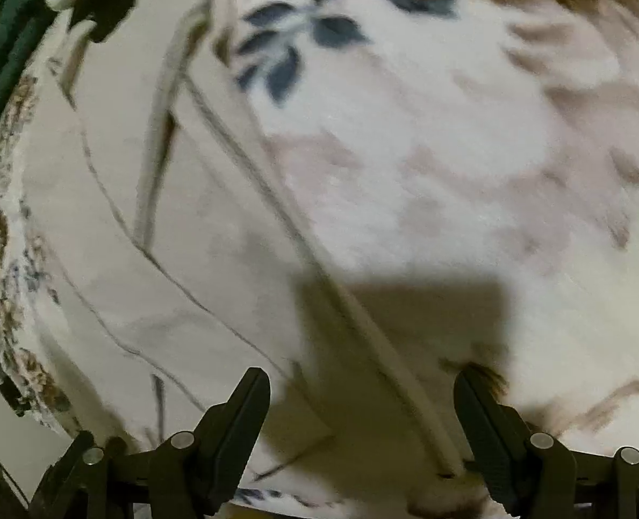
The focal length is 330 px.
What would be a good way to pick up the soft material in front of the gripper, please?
Pinch a raised fold or edge, then lift gently.
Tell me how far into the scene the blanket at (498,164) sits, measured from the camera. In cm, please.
Roughly 10.2 cm
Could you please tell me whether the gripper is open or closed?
It's open.
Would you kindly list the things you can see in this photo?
Floral fabric, plain pale fabric, dark green material, black gripper fingers
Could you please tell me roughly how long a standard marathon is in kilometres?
About 42.2 kilometres
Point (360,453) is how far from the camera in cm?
Roughly 15.4 cm
